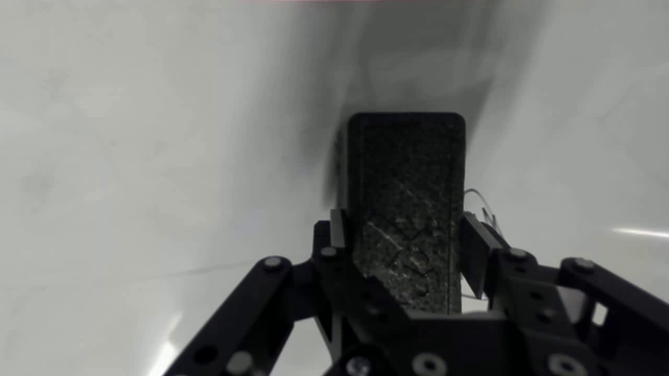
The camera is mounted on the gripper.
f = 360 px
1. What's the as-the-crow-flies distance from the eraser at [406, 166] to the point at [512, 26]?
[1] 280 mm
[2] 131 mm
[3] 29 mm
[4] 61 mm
[2]
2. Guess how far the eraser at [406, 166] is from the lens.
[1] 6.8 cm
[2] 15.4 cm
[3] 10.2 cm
[2]
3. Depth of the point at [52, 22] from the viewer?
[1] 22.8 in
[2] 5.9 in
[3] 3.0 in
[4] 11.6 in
[2]
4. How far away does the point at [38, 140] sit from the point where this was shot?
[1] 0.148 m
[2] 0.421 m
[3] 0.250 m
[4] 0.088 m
[1]
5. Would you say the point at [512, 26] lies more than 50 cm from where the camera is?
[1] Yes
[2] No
[2]
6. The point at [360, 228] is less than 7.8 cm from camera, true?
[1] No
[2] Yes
[1]
